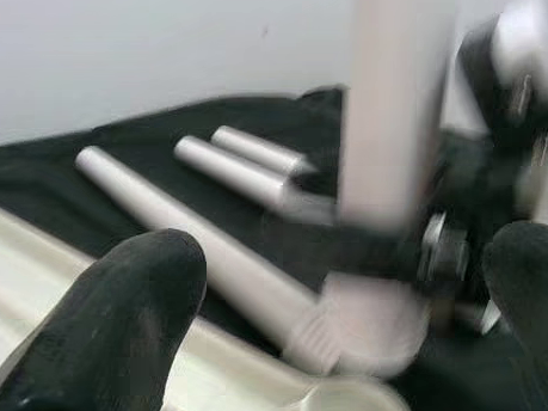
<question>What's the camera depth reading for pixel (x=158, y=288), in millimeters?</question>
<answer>79mm.</answer>
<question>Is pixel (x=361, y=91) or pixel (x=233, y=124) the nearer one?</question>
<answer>Pixel (x=361, y=91).</answer>
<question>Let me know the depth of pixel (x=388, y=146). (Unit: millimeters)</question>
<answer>189mm.</answer>
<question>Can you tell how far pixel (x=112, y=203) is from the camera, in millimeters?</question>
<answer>536mm.</answer>
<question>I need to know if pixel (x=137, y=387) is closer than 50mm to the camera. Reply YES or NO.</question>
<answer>NO.</answer>
